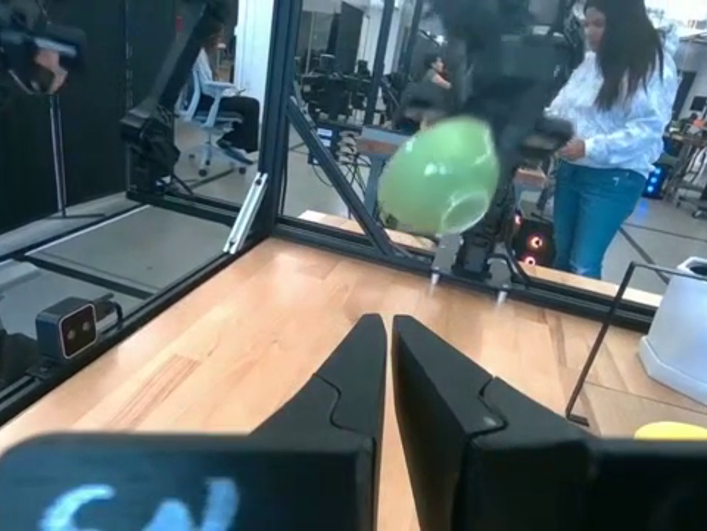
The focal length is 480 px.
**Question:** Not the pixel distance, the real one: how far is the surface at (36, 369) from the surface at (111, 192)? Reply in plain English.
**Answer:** 1893 mm or so.

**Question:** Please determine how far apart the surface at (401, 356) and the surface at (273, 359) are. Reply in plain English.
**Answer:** approx 367 mm

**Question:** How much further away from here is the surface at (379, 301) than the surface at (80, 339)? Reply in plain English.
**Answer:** Something like 169 mm.

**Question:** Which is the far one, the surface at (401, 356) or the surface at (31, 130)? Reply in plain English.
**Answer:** The surface at (31, 130).

